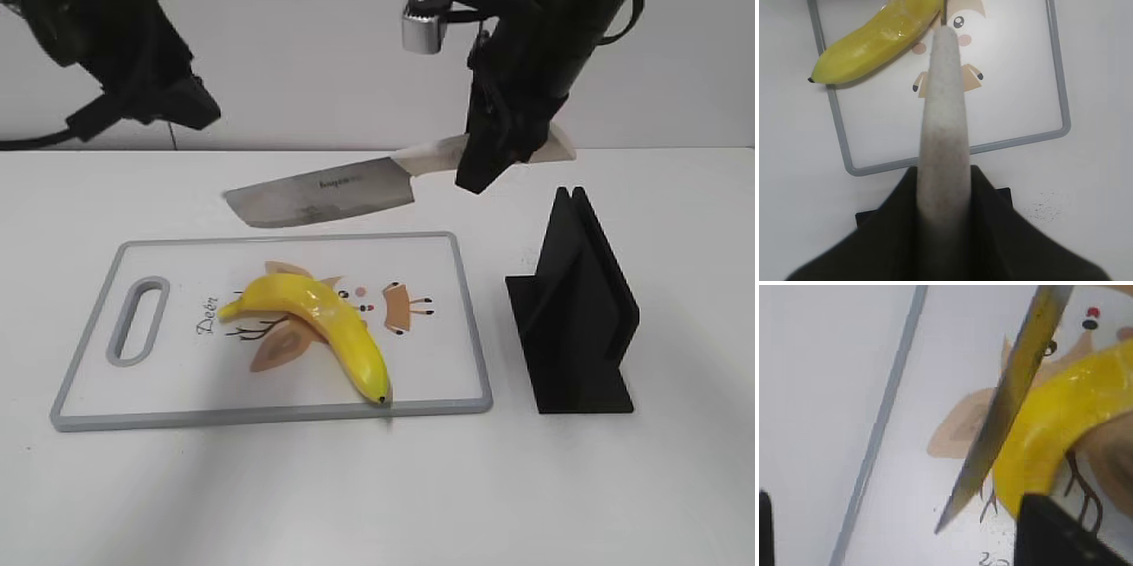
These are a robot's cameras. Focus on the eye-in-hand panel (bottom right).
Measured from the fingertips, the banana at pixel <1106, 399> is 8 inches away.
